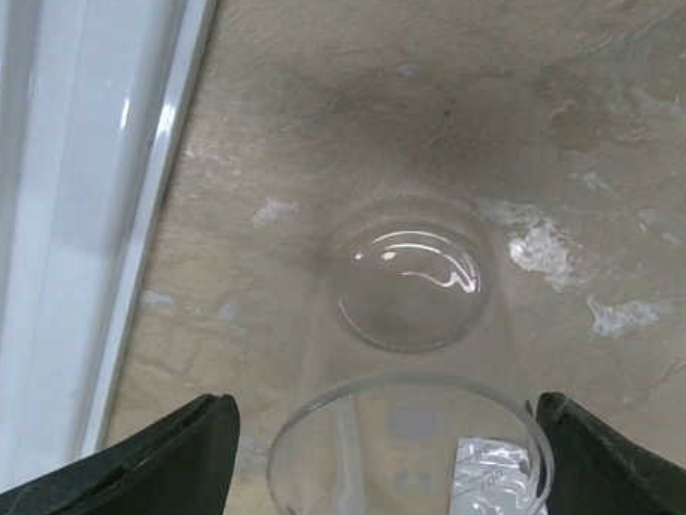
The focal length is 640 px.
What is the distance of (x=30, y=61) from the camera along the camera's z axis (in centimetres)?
14.8

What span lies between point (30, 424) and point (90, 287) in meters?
0.060

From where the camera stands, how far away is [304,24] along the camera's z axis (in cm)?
15.1

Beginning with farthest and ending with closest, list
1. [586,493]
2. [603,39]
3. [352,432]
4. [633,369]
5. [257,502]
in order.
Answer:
1. [257,502]
2. [352,432]
3. [633,369]
4. [603,39]
5. [586,493]

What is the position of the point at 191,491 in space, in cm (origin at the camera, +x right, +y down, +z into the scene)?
(-2.7, 4.3, 11.9)

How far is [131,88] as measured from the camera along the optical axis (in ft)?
0.489

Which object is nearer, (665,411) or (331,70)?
(331,70)

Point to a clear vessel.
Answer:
[406, 293]

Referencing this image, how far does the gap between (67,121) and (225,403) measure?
73 millimetres

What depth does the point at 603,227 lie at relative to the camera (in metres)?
0.169

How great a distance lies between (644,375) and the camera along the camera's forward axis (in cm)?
19.4

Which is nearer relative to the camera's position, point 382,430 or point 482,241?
point 482,241

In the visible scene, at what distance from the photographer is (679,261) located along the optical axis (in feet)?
0.566

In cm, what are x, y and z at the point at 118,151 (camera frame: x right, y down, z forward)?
(-5.1, -2.4, 15.7)

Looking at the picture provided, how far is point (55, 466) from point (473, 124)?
0.560 ft

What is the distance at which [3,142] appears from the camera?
0.520ft

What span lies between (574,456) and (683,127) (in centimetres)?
9.3

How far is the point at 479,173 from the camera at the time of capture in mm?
165
